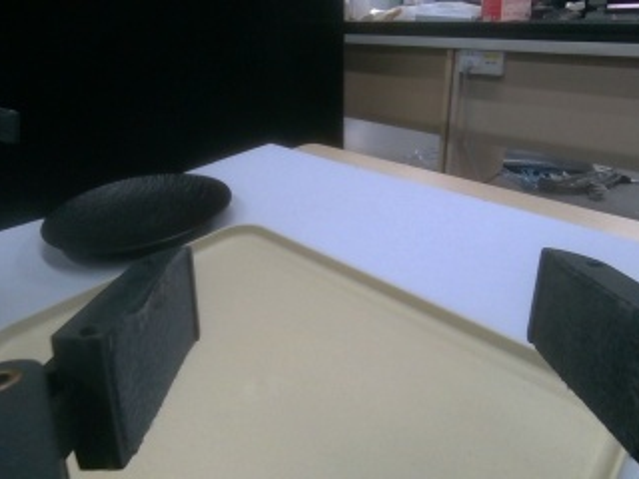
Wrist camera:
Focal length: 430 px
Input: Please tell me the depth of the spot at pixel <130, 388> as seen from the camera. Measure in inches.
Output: Maybe 2.9 inches.
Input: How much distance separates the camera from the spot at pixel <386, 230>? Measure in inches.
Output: Close to 18.2 inches.
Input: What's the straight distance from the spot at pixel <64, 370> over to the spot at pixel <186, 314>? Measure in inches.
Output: Roughly 1.3 inches in a straight line.
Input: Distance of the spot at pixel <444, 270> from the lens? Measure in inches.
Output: That's 15.6 inches.
